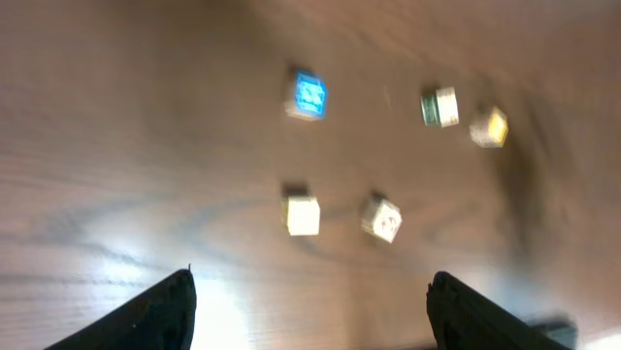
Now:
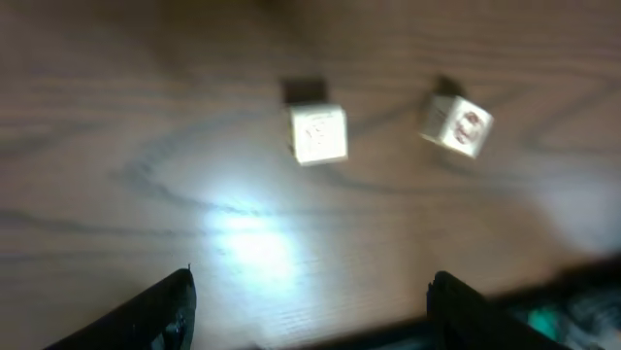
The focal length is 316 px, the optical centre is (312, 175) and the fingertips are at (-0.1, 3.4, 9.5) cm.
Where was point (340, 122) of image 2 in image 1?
[316, 209]
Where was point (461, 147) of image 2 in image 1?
[383, 234]
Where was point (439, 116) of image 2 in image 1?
[371, 213]
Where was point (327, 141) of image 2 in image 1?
[308, 221]
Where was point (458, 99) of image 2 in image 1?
[383, 201]
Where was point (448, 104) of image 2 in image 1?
[377, 205]
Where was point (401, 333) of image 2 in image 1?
out of view
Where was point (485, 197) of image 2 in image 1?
[399, 272]
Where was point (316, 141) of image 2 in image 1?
[302, 220]
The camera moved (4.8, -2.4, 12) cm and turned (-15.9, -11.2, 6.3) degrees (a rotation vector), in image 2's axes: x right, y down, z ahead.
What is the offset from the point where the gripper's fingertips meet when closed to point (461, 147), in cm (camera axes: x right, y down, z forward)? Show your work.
In image 1: (383, 234)
Lens distortion: small
Without the rotation = (383, 234) rotated by (15.9, 11.2, -6.3) degrees = (453, 134)
Parallax in y = 134 − 147 = -13 px
Pixels from centre = 134 − 175 = -41 px
Depth = (focal length × move down − pixels from centre × move ahead) / parallax = (316 × (-2.4) − (-41) × 12) / (-13) = (-758.4 − (-492)) / (-13) = -266.4 / (-13) = 20.5 cm
Right of the camera = (x − centre x) × depth / focal length = (461 − 312) × 20.5 / 316 = 9.7 cm
Down from the camera = (y − centre y) × depth / focal length = (147 − 175) × 20.5 / 316 = -1.8 cm
Offset = (right, down, depth) − fingertips = (9.7, -1.8, 20.5) − (-0.1, 3.4, 9.5) = (9.8, -5.2, 11.0) cm
Between the fingers? no
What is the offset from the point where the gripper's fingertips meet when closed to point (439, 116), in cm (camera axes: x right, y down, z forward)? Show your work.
In image 1: (371, 213)
Lens distortion: small
Without the rotation = (371, 213) rotated by (15.9, 11.2, -6.3) degrees = (438, 113)
Parallax in y = 113 − 116 = -3 px, too small to triangulate
Depth ≈ 21.5 cm
Right of the camera = (x − centre x) × depth / focal length = (439 − 312) × 21.5 / 316 = 8.6 cm
Down from the camera = (y − centre y) × depth / focal length = (116 − 175) × 21.5 / 316 = -4.0 cm
Offset = (right, down, depth) − fingertips = (8.6, -4.0, 21.5) − (-0.1, 3.4, 9.5) = (8.7, -7.4, 12.0) cm
Between the fingers? no
